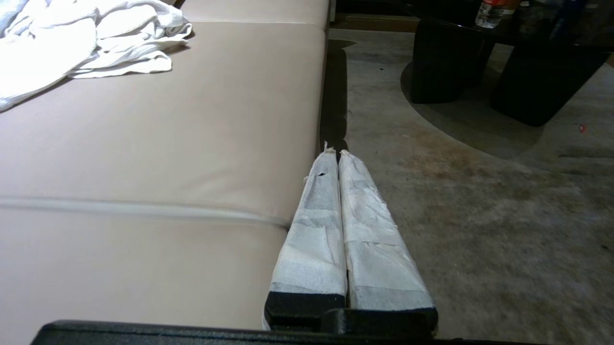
> how far apart the sofa at pixel <168, 120> and the spot at pixel <554, 114>
They're about 144.9 centimetres apart.
> how far apart the spot at pixel <237, 98> and the spot at pixel <492, 239>
They're about 81.5 centimetres apart.
> how far apart the spot at pixel <226, 147> and the spot at pixel <612, 82>
They're about 209.2 centimetres apart.
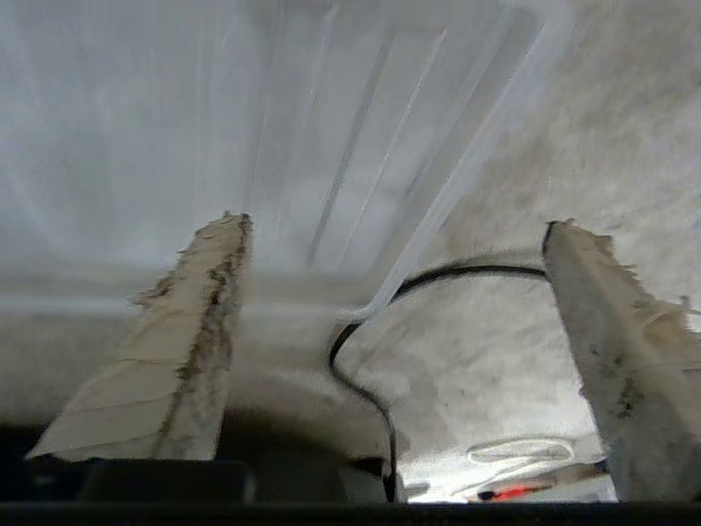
> how far apart the carpet at pixel <659, 131> and the spot at pixel <621, 236>
They're about 7.5 centimetres apart.
> how far apart the spot at pixel <421, 186> and the spot at pixel <345, 423>
They're about 34.5 centimetres apart.
> how far apart the spot at pixel <215, 193> and the spot at pixel <428, 35>
They're about 9.9 centimetres apart.
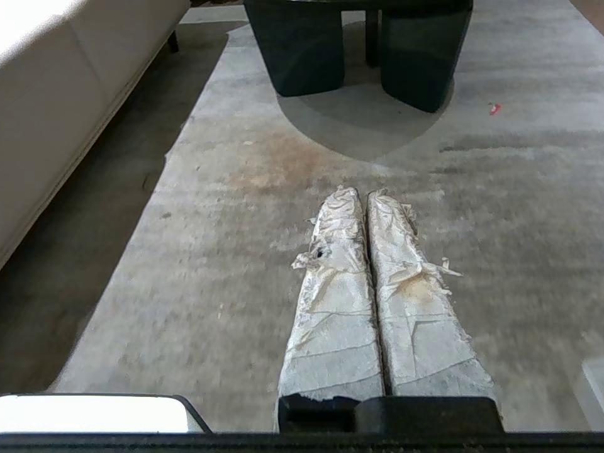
> how far apart the rug at pixel <521, 207> and the spot at pixel <44, 159>
They're about 110.1 centimetres apart.
> how far apart the spot at pixel <367, 46> and the spot at pixel <53, 287>
They're about 127.0 centimetres apart.
> how far apart the spot at pixel <79, 345> and the spot at pixel <455, 291>
They're about 77.4 centimetres apart.
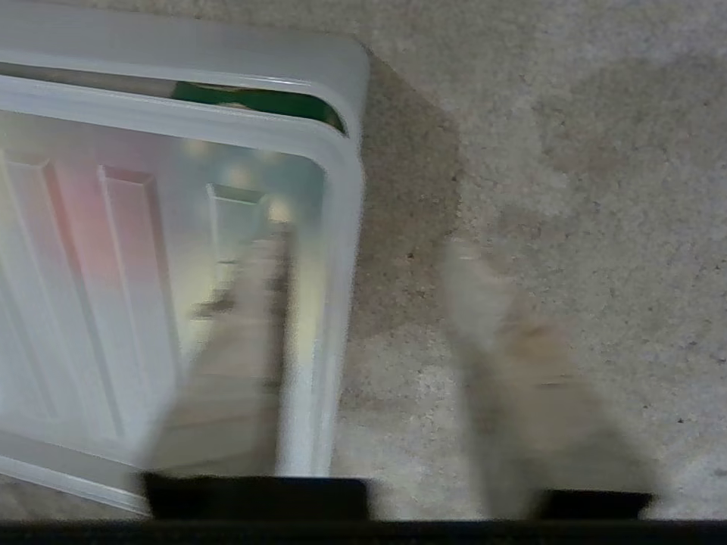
> how far apart the spot at pixel <408, 104> and the spot at pixel <535, 201>
They're about 6.1 centimetres apart.
> how far apart the spot at pixel <448, 60> and the spot at pixel <430, 263>
They're about 8.3 centimetres apart.
> how far apart the spot at pixel <628, 96> and the spot at pixel <525, 222>
They're about 5.4 centimetres apart.
